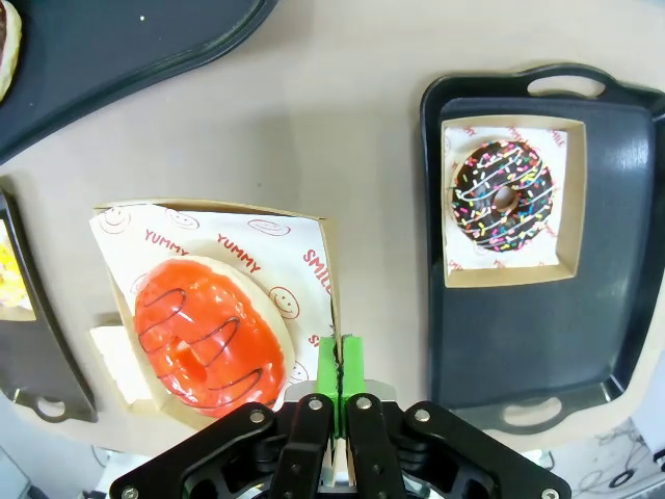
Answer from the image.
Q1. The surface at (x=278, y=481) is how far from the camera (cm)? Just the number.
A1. 7

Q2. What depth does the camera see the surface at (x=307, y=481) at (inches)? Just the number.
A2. 3

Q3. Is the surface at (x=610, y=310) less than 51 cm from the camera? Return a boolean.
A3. true

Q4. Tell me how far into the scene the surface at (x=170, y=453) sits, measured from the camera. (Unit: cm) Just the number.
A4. 8

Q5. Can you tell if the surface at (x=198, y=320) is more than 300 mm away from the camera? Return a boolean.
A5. false

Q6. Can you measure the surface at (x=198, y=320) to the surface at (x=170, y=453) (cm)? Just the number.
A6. 7

